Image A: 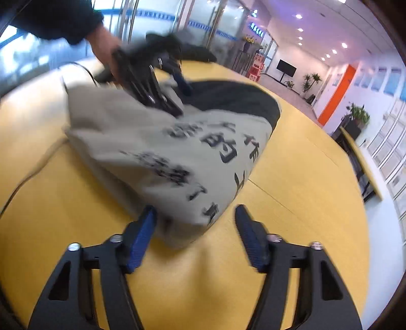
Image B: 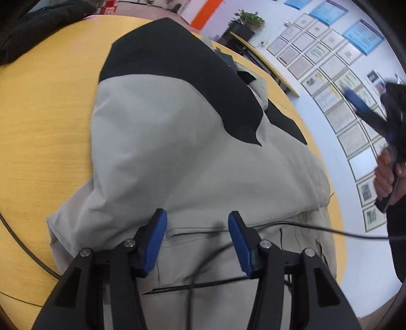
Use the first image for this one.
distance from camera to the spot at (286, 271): 5.4 cm
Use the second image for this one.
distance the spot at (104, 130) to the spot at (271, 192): 20.0 cm
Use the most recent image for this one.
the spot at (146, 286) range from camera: 9.9 cm
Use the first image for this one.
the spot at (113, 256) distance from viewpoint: 6.0 cm
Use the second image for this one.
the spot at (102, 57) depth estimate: 18.3 cm
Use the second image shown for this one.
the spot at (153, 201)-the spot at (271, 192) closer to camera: the spot at (153, 201)
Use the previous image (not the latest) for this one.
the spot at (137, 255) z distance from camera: 7.2 cm
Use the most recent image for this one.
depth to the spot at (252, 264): 6.8 cm
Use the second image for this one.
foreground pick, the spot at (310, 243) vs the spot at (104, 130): the spot at (104, 130)
